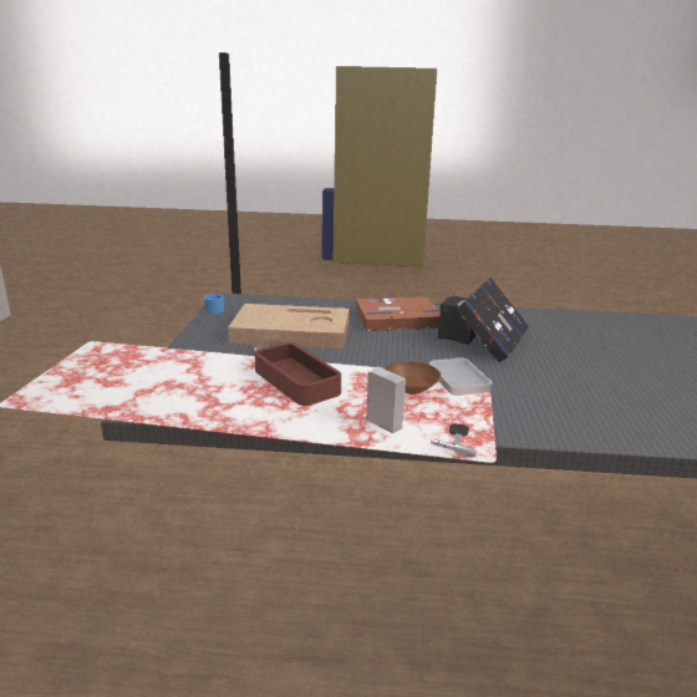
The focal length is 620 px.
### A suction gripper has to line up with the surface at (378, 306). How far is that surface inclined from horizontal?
~0°

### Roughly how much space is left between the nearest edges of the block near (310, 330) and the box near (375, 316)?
~2.3 cm

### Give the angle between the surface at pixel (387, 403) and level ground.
~90°

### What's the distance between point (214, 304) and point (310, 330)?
~22.7 cm

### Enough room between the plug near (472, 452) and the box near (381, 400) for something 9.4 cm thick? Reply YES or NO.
NO

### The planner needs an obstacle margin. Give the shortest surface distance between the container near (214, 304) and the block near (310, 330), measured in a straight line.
~5.3 cm

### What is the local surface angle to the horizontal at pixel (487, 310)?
~45°

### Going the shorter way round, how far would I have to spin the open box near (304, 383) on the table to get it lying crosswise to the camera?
~54°

